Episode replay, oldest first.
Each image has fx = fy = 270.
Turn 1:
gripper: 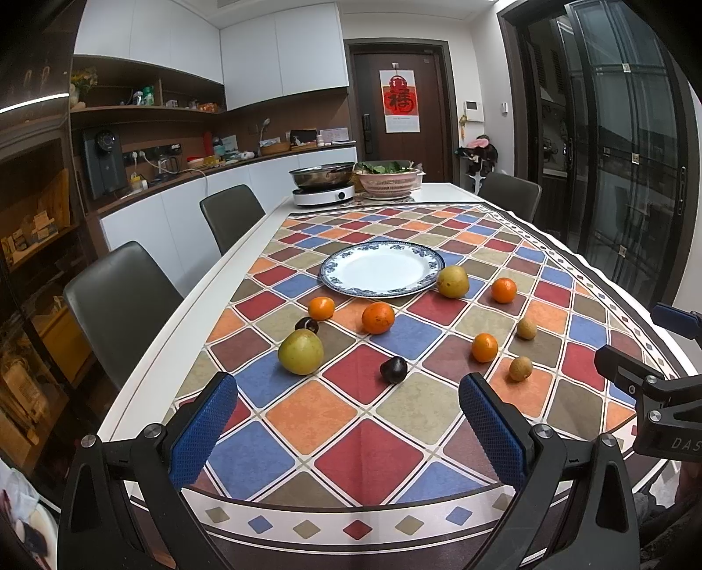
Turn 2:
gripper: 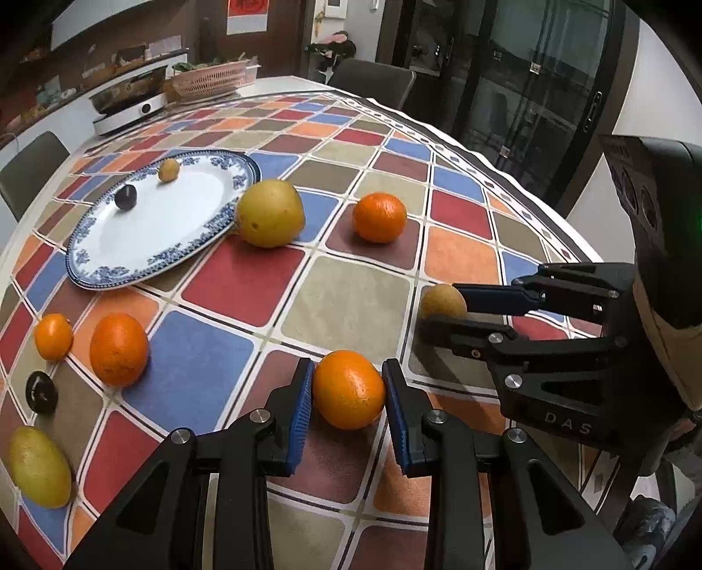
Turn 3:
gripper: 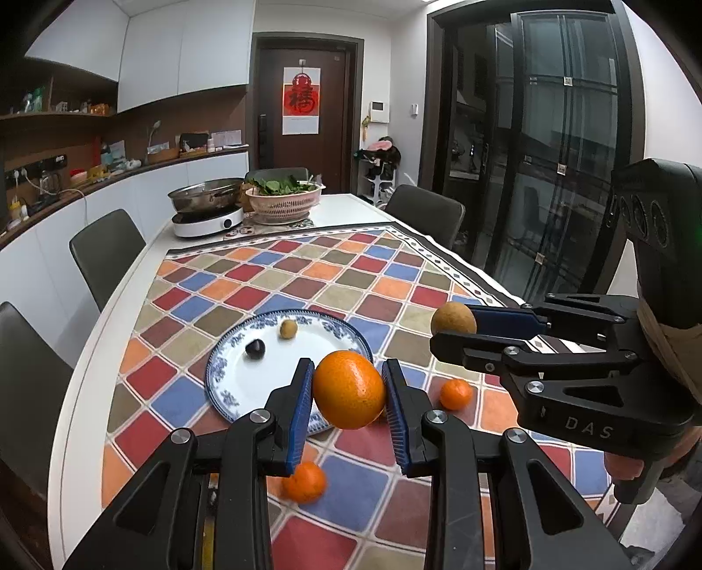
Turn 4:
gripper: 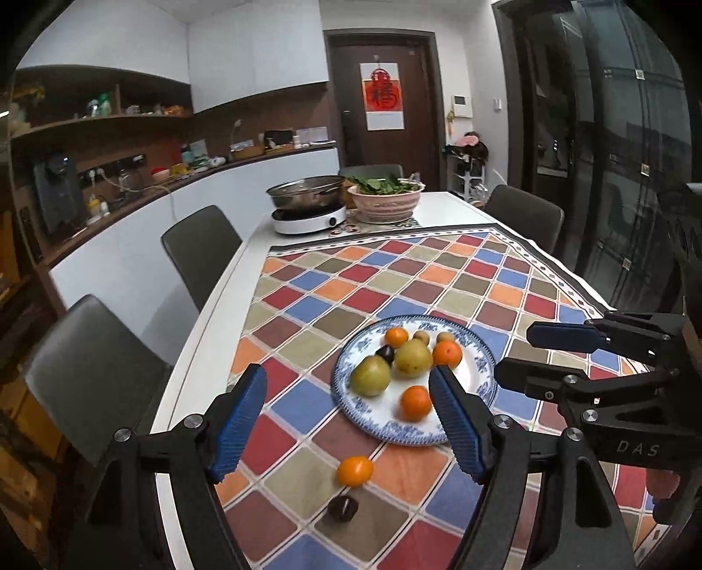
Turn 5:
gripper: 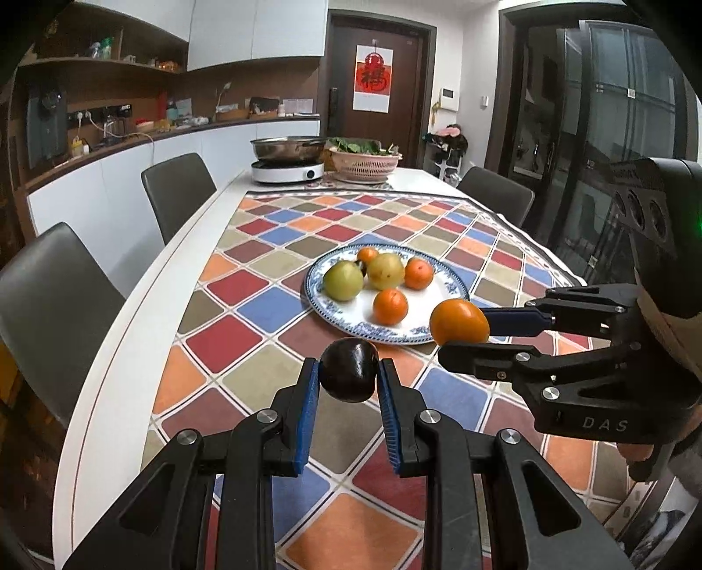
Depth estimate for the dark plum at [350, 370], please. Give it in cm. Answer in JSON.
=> {"value_cm": 10.8}
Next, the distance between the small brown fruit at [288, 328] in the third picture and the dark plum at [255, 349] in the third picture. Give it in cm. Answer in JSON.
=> {"value_cm": 5.9}
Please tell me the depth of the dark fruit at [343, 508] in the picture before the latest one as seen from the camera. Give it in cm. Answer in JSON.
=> {"value_cm": 19.0}
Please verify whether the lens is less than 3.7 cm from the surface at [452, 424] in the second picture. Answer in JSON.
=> {"value": false}
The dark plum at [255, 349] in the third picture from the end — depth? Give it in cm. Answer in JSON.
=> {"value_cm": 33.8}
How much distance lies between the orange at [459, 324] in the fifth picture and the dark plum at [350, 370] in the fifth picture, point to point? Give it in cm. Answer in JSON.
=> {"value_cm": 6.8}
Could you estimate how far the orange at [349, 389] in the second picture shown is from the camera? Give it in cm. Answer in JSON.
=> {"value_cm": 9.8}
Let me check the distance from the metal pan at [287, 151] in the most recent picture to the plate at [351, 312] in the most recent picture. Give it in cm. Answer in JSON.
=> {"value_cm": 64.6}
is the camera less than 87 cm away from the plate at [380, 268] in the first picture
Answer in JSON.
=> {"value": true}
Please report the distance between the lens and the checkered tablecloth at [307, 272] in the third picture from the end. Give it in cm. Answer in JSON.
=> {"value_cm": 55.9}
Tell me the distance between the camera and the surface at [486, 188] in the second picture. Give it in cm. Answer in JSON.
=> {"value_cm": 30.9}
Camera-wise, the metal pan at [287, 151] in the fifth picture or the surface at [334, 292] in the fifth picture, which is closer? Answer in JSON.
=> {"value": "surface at [334, 292] in the fifth picture"}
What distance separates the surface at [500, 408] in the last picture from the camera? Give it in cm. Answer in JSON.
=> {"value_cm": 21.7}
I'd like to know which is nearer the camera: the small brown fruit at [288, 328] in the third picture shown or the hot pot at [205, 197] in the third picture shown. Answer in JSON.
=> {"value": "small brown fruit"}
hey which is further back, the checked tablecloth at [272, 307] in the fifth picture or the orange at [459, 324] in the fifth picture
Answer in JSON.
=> {"value": "checked tablecloth"}
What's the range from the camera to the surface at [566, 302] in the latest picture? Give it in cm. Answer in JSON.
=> {"value_cm": 12.5}
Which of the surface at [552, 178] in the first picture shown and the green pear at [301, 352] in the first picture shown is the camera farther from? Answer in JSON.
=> {"value": "surface at [552, 178] in the first picture shown"}
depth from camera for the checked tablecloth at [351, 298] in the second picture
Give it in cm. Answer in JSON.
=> {"value_cm": 16.9}
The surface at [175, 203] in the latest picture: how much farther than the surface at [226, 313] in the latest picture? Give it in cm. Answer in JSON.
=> {"value_cm": 38.9}
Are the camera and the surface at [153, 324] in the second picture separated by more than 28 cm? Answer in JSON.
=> {"value": false}
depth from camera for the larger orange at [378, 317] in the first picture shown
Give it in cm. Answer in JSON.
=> {"value_cm": 31.4}
